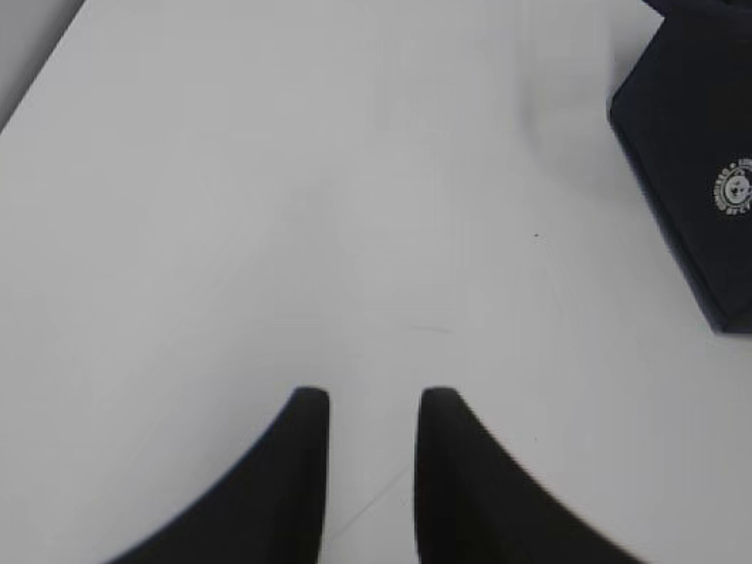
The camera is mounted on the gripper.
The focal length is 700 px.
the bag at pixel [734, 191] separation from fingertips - 36.7 cm.
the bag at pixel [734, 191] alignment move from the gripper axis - Right by 21.1 cm / down by 3.3 cm.
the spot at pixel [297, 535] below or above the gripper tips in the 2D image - Below.
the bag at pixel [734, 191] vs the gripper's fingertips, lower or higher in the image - Higher.
